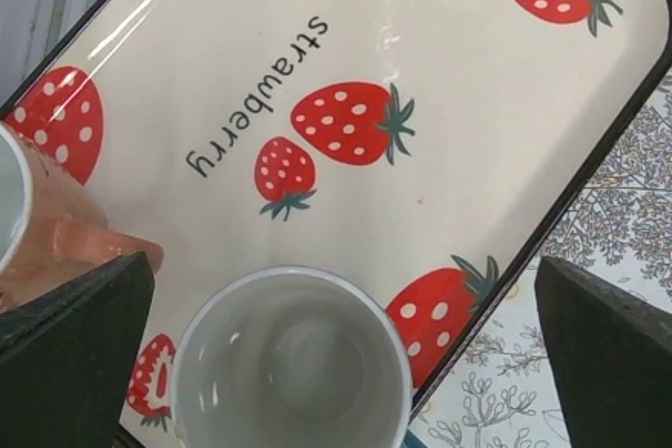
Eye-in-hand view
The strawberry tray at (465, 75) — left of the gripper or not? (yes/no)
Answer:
No
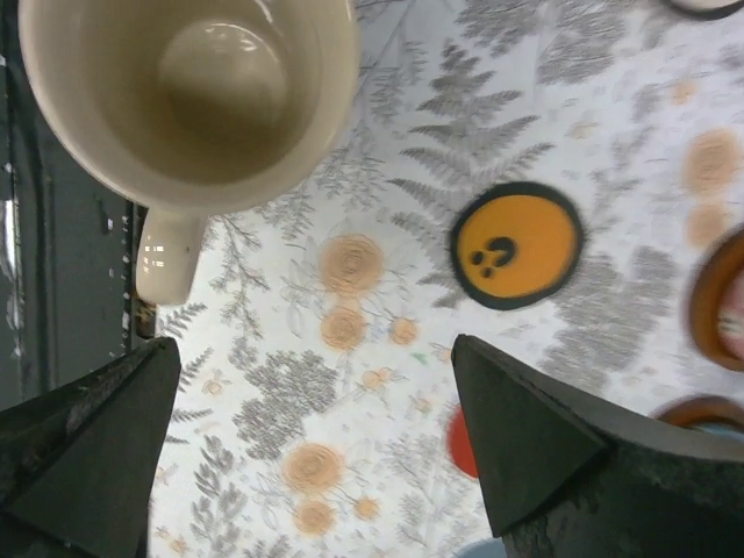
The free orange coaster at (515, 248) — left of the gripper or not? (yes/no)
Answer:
No
